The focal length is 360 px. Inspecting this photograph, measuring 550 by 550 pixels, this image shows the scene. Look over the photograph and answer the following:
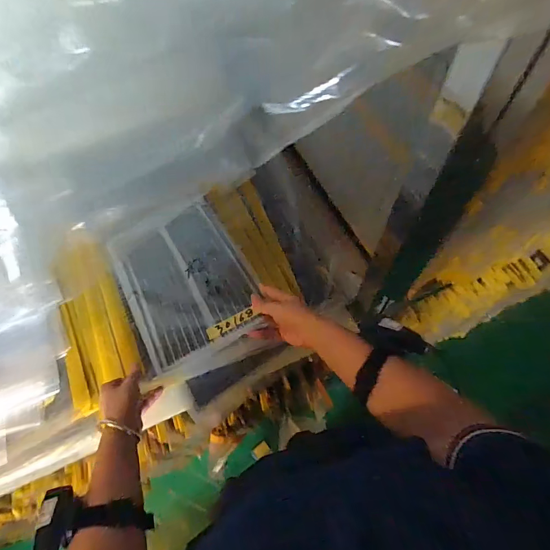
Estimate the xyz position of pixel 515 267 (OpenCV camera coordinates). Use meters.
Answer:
(0.619, -0.019, 0.952)

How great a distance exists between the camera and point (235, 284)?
1.995 feet

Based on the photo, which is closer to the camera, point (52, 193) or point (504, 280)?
point (52, 193)

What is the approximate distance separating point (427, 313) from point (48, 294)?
896 mm

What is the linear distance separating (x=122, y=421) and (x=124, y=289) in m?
0.237

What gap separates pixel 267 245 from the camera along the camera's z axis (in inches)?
29.97

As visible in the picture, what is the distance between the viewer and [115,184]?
2.607 feet

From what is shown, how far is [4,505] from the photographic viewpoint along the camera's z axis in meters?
0.735

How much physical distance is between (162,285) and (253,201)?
29.9cm

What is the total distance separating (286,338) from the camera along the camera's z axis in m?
0.545

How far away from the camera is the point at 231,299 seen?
591mm

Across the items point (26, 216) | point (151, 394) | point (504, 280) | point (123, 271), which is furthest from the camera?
point (504, 280)

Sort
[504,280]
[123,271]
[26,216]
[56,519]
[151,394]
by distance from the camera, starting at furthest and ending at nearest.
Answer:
1. [504,280]
2. [26,216]
3. [123,271]
4. [151,394]
5. [56,519]

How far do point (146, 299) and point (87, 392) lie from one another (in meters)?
0.191

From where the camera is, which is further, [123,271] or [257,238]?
[257,238]

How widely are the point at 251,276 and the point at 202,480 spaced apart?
2.772 ft

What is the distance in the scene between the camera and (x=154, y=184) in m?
0.820

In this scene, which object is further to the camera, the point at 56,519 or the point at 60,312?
the point at 60,312

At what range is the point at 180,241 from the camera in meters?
0.682

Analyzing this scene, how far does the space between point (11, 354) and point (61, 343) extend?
0.291ft

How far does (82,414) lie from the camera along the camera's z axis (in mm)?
592

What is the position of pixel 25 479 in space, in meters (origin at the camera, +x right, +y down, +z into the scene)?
(-0.405, 0.332, 0.570)

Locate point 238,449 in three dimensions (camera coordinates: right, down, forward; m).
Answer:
(-0.125, 0.602, 1.232)
